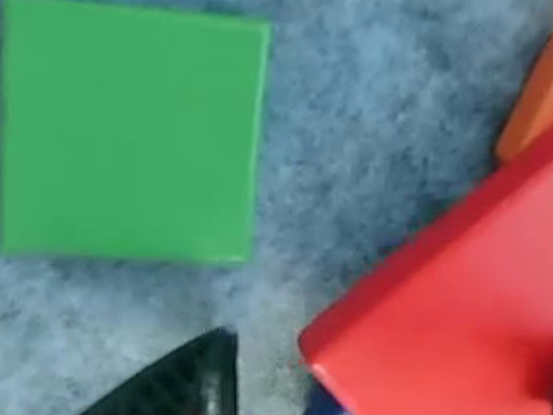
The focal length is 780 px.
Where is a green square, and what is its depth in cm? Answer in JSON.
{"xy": [133, 128], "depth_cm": 10.5}
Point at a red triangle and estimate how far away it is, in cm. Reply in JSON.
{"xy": [507, 314], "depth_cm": 10.9}
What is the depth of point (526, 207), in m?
0.105
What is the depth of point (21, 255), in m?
0.117
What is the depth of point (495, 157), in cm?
12.5
